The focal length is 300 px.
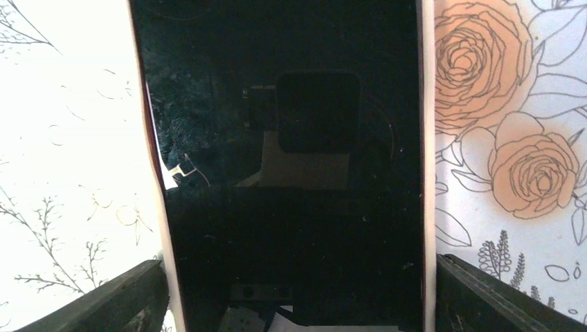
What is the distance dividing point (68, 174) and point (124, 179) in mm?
17

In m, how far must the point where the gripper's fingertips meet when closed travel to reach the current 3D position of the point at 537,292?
0.079

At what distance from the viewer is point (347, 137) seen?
84mm

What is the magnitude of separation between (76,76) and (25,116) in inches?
0.81

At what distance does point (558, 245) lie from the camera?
9.4 centimetres

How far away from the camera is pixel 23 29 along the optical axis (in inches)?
3.30

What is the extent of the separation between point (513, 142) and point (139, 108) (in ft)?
0.368

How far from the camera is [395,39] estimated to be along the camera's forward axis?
81 millimetres

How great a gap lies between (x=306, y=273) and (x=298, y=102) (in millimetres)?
51

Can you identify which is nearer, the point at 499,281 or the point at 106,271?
the point at 499,281

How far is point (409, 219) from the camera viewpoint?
0.289 ft

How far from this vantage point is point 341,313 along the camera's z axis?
9.2cm

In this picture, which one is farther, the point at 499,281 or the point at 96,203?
the point at 96,203

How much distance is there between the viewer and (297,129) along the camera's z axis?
0.084 meters

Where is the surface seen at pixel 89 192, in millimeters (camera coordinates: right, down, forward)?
(-64, 8, 92)

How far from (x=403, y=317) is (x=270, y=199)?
56 mm

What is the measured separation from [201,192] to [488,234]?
90 millimetres

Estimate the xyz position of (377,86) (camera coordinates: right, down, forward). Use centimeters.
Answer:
(2.3, -2.3, 8.2)

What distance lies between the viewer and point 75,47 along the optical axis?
8.5cm

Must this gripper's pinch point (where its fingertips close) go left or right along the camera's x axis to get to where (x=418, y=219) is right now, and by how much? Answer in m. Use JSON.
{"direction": "right", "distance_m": 0.035}

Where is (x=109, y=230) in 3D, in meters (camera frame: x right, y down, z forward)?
(-0.059, 0.020, 0.095)

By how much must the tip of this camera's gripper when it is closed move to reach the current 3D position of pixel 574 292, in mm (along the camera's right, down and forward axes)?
(90, 7, 2)

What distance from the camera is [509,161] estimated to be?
89mm
